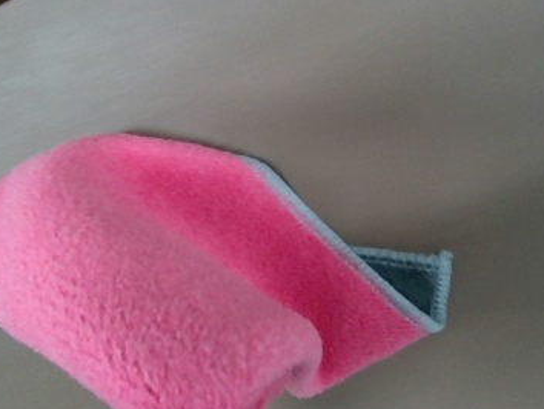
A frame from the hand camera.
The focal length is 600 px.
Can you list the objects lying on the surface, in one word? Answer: Cloth
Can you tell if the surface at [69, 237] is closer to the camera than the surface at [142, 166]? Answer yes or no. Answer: Yes
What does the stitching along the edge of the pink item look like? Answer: It is a raised, pale blue-grey line of close stitches running along the border.
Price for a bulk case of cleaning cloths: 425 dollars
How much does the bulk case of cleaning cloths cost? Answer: 425 dollars
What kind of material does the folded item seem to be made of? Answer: Soft, fuzzy fabric
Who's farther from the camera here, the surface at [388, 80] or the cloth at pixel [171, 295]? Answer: The surface at [388, 80]
